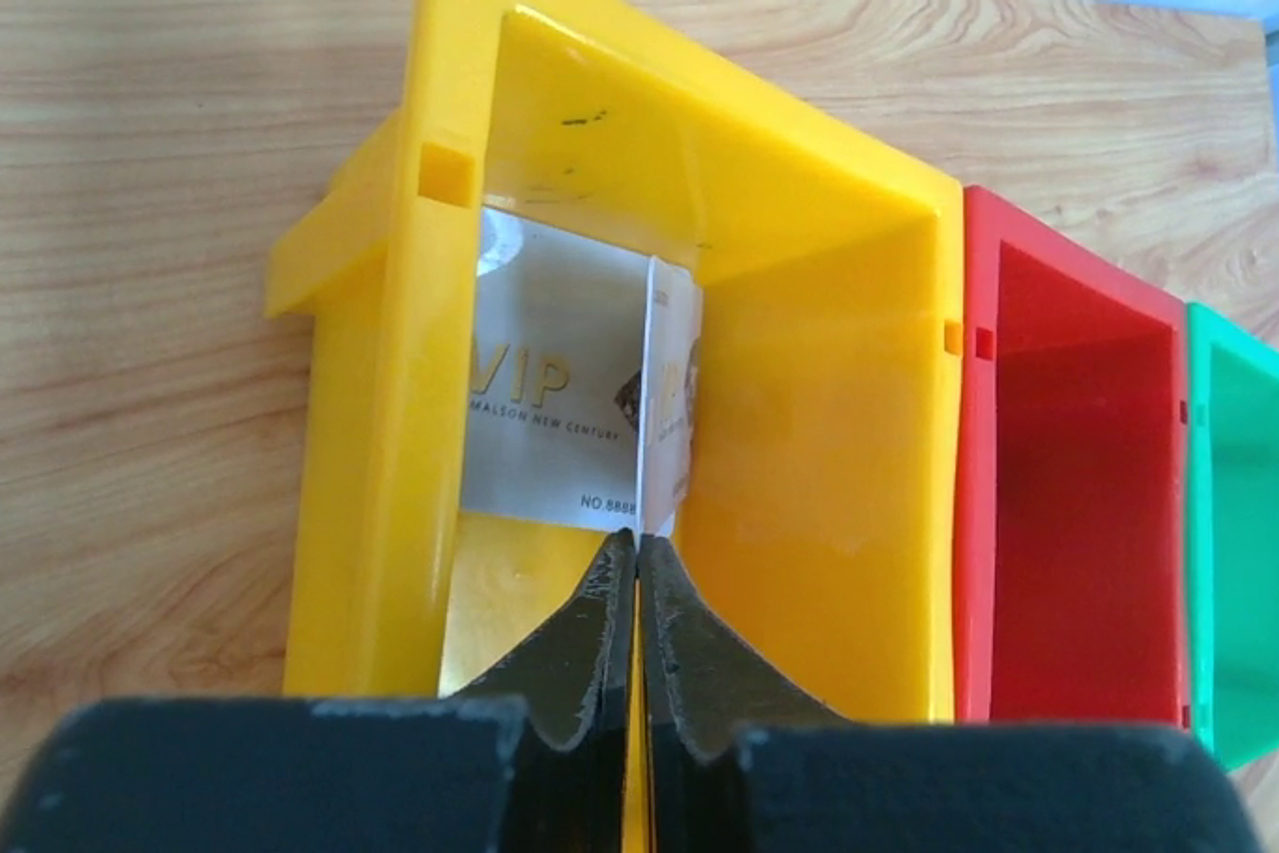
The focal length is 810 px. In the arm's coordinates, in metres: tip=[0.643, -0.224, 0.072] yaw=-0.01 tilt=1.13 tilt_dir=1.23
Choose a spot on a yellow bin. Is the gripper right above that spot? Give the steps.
Yellow bin: pixel (578, 122)
Going straight down, the gripper lands at: (522, 552)
Gap right in the picture: about -0.023 m, ignoring height (the point only appears right of the landing spot because of the viewpoint)
Gap up in the picture: about 0.071 m
Picture right, in the arm's axes = (cos(yaw), sin(yaw)) = (cos(-0.01), sin(-0.01)) = (1.000, -0.010)
Picture up, in the arm's axes = (-sin(yaw), cos(yaw)) = (0.010, 1.000)
Move = gap right * picture right + gap up * picture up = -0.023 * (1.000, -0.010) + 0.071 * (0.010, 1.000) = (-0.022, 0.071) m
Goal = tip + move = (0.643, -0.224) + (-0.022, 0.071) = (0.621, -0.153) m
Length of the move = sqrt((-0.022)^2 + 0.071^2) = 0.074 m
Lined up (within 0.02 m)? 0.074 >= 0.02, so no
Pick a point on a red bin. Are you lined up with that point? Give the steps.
Red bin: pixel (1074, 369)
Going straight down, the gripper lands at: (522, 552)
Gap right in the picture: about 0.169 m
Gap up in the picture: about 0.062 m
Picture right, in the arm's axes = (cos(yaw), sin(yaw)) = (cos(-0.01), sin(-0.01)) = (1.000, -0.010)
Picture up, in the arm's axes = (-sin(yaw), cos(yaw)) = (0.010, 1.000)
Move = gap right * picture right + gap up * picture up = 0.169 * (1.000, -0.010) + 0.062 * (0.010, 1.000) = (0.170, 0.060) m
Goal = tip + move = (0.643, -0.224) + (0.170, 0.060) = (0.813, -0.164) m
Length of the move = sqrt(0.170^2 + 0.060^2) = 0.180 m
Lined up (within 0.02 m)? 0.180 >= 0.02, so no
